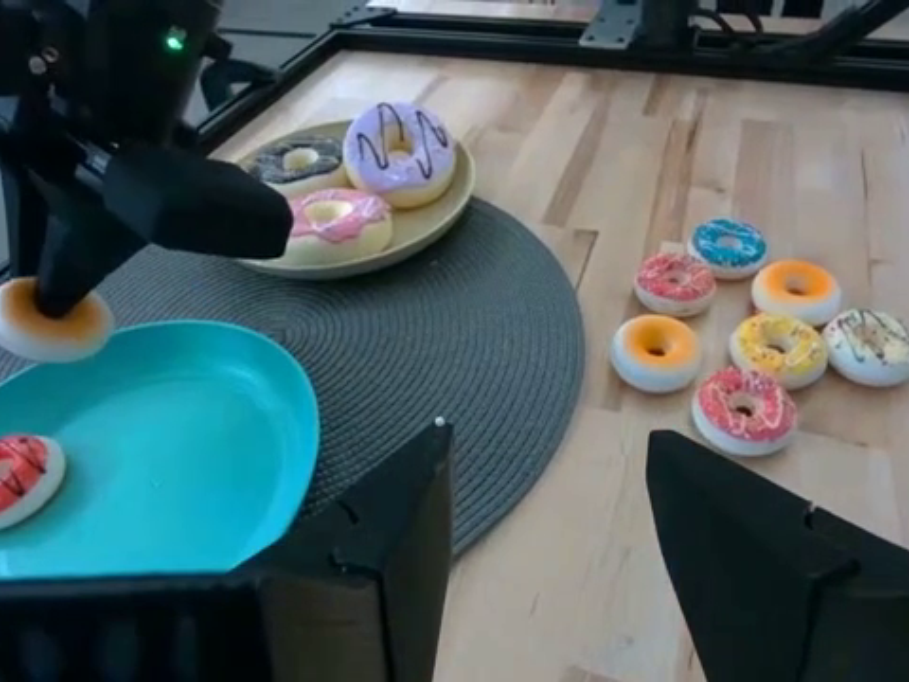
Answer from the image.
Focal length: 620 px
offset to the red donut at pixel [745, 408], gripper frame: right by 11.2 cm / down by 8.1 cm / forward by 18.6 cm
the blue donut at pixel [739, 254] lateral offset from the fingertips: right by 13.5 cm
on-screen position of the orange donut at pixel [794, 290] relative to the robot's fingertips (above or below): above
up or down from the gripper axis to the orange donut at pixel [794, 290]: down
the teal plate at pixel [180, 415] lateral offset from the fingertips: left by 18.6 cm
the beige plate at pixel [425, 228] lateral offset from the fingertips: left by 6.7 cm
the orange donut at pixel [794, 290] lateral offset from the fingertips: right by 16.3 cm
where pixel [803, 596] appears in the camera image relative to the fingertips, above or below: below
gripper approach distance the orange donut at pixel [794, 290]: 26.0 cm
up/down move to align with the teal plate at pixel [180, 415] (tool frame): down by 9.3 cm
